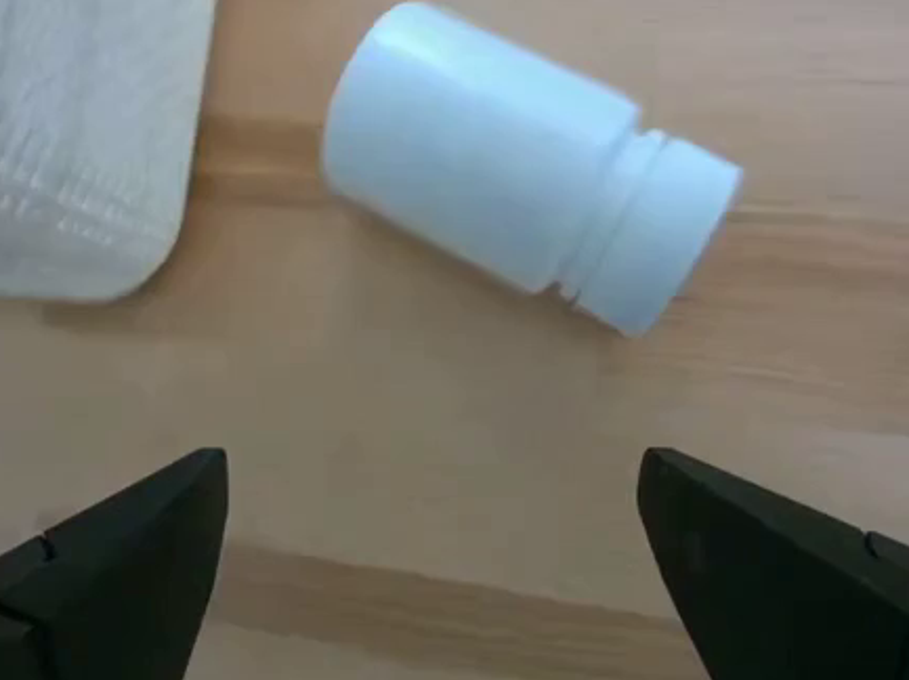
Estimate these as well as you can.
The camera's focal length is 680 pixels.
In the wrist camera image, pointing straight at the white tube at (490, 150) requires the gripper to move up.
Looking through the camera, the white tube at (490, 150) is about 0.12 m away.
